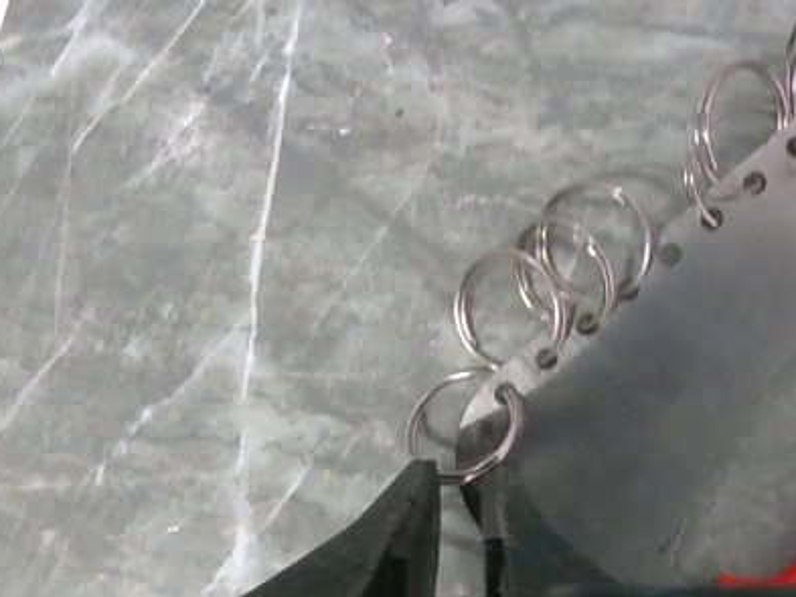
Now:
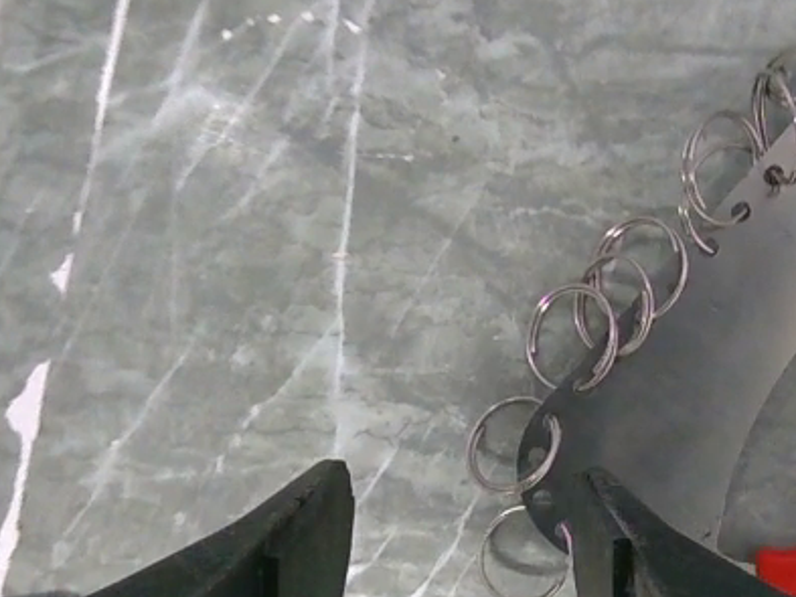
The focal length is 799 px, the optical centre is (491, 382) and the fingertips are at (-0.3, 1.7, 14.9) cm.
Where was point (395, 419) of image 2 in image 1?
[311, 432]
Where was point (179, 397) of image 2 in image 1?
[57, 393]
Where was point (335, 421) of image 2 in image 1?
[239, 431]
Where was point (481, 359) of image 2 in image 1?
[414, 367]
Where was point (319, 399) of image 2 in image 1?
[222, 404]
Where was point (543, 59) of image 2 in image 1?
[505, 29]
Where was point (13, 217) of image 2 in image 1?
out of view
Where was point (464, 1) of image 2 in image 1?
out of view
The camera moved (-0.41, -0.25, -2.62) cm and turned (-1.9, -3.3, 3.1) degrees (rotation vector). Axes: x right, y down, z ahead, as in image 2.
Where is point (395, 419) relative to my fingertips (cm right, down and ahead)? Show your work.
In image 1: (311, 432)
Lens distortion: small
Corrected for the turn = (311, 432) rotated by (1.9, 3.3, -3.1) degrees = (361, 413)
Disparity in x = 361 - 395 = -34 px
Pixels from centre = 361 - 491 = -130 px
Depth = (focal length * move right - pixels from centre * move ahead) / disparity = (799 * (-0.41) - (-130) * (-2.62)) / (-34) = (-327.59 - 340.6) / (-34) = -668.19 / (-34) = 19.7 cm
Right of the camera = (x - centre x) * depth / focal length = (395 - 491) * 19.7 / 799 = -2.4 cm
Down from the camera = (y - centre y) * depth / focal length = (419 - 382) * 19.7 / 799 = 0.9 cm
Offset = (right, down, depth) - fingertips = (-2.4, 0.9, 19.7) - (-0.3, 1.7, 14.9) = (-2.1, -0.8, 4.8) cm
Would the fingertips close on that exact spot? no
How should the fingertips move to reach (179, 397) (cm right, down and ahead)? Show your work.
In image 1: (57, 393)
Lens distortion: small
Corrected for the turn = (57, 393) rotated by (1.9, 3.3, -3.1) degrees = (115, 388)
Disparity in x = 115 - 179 = -64 px
Pixels from centre = 115 - 491 = -376 px
Depth = (focal length * move right - pixels from centre * move ahead) / disparity = (799 * (-0.41) - (-376) * (-2.62)) / (-64) = (-327.59 - 985.12) / (-64) = -1312.71 / (-64) = 20.5 cm
Right of the camera = (x - centre x) * depth / focal length = (179 - 491) * 20.5 / 799 = -8.0 cm
Down from the camera = (y - centre y) * depth / focal length = (397 - 382) * 20.5 / 799 = 0.4 cm
Offset = (right, down, depth) - fingertips = (-8.0, 0.4, 20.5) - (-0.3, 1.7, 14.9) = (-7.7, -1.3, 5.6) cm
Would the fingertips close on that exact spot? no
